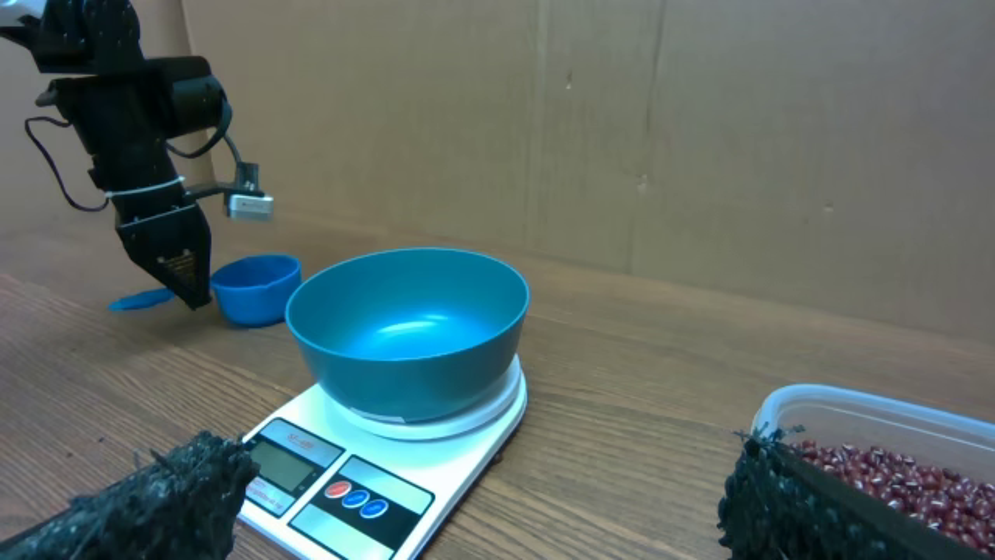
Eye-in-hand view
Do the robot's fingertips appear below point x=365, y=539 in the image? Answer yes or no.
No.

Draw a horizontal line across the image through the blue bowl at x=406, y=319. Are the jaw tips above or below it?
The jaw tips appear below the blue bowl at x=406, y=319 in the image.

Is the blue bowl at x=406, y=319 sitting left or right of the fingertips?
Easy: left.

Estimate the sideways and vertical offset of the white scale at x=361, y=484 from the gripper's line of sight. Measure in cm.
Move the gripper 8.1cm left and 17.1cm down.

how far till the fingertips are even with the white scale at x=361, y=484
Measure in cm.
Close to 15.5cm.

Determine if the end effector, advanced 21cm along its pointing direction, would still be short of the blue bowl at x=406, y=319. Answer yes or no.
Yes.

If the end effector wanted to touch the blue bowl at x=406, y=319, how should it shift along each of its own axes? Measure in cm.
It's 7.6cm left, 14.1cm down and 30.6cm forward in the gripper's frame.

